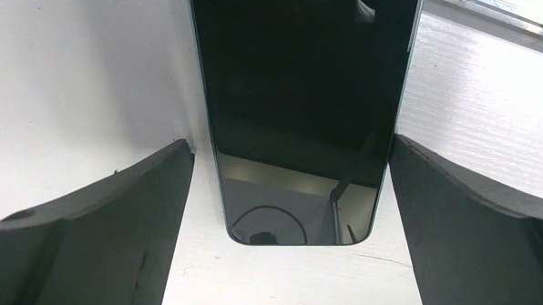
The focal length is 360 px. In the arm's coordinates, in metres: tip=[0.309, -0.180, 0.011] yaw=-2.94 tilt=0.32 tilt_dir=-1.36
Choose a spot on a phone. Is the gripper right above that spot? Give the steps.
Phone: pixel (304, 16)
Where the gripper would land: (289, 143)
Gap right in the picture: about 0.006 m
Gap up in the picture: about 0.060 m
Picture right, in the arm's axes = (cos(yaw), sin(yaw)) = (cos(-2.94), sin(-2.94)) = (-0.980, -0.200)
Picture up, in the arm's axes = (-sin(yaw), cos(yaw)) = (0.200, -0.980)
Move = gap right * picture right + gap up * picture up = 0.006 * (-0.980, -0.200) + 0.060 * (0.200, -0.980) = (0.006, -0.060) m
Goal = tip + move = (0.309, -0.180) + (0.006, -0.060) = (0.315, -0.240) m
Distance to move = sqrt(0.006^2 + (-0.060)^2) = 0.060 m
Lined up (within 0.02 m)? 0.060 >= 0.02, so no
